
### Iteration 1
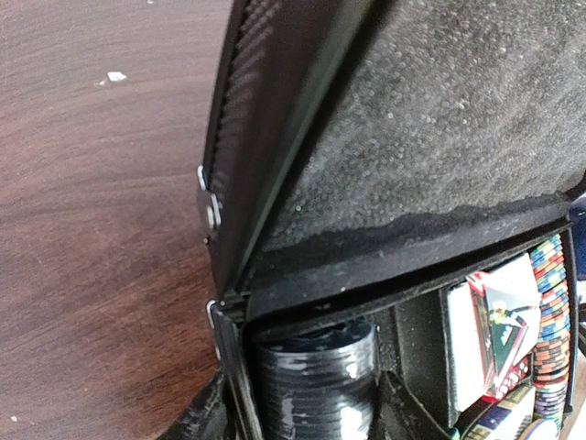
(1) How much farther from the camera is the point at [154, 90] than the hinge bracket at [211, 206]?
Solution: 4.2 centimetres
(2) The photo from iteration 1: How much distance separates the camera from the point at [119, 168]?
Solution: 9.9 centimetres
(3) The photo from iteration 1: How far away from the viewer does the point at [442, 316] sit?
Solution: 12.5 centimetres

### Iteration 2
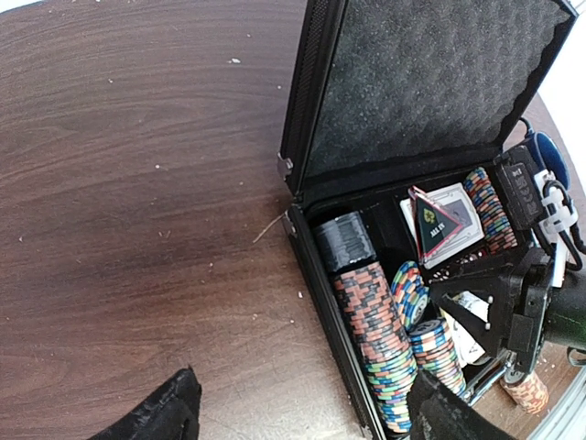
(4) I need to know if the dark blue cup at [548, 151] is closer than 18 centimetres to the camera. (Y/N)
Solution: N

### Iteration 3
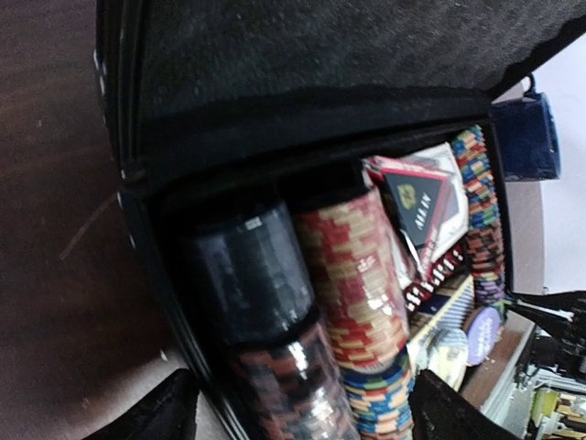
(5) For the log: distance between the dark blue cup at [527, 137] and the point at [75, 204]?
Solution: 32.0 centimetres
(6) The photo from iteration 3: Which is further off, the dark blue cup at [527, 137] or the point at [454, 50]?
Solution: The dark blue cup at [527, 137]
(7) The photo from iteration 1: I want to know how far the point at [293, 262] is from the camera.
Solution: 7.9 centimetres
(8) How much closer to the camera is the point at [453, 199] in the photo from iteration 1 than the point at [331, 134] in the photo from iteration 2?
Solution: 9.6 centimetres
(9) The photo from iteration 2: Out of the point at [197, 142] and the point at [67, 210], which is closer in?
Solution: The point at [67, 210]
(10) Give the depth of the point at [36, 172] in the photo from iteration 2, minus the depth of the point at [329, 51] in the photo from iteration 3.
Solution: 10.2 centimetres
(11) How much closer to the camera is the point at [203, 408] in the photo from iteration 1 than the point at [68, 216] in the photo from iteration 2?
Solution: 12.4 centimetres
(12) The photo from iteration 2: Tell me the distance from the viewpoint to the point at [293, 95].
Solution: 16.9 centimetres
